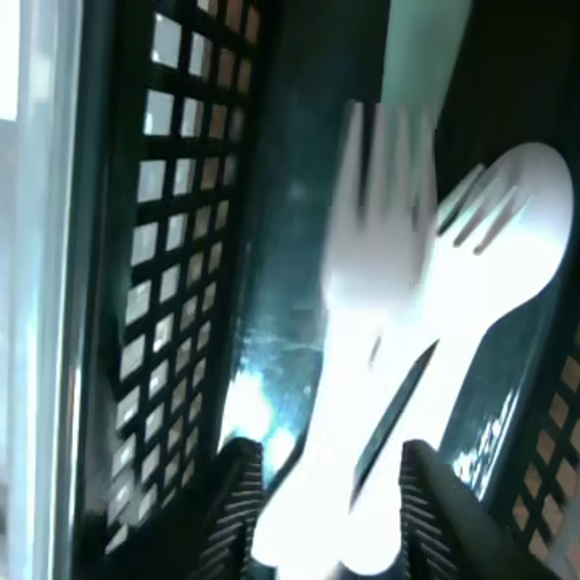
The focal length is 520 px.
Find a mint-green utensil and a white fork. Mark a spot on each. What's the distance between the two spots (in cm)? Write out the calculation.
Mint-green utensil: pixel (426, 39), depth ≈ 14.1 cm
White fork: pixel (371, 192), depth ≈ 14.8 cm
Gap in the image plane ≈ 4.3 cm
Depth gap = 14.8 − 14.1 = 0.7 cm
Total distance = √(gap in the image plane² + depth gap²) = √(4.3² + 0.7²) = 4.4 cm
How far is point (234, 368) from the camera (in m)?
0.17
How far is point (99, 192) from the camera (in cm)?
7.8
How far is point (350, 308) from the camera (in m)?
0.16
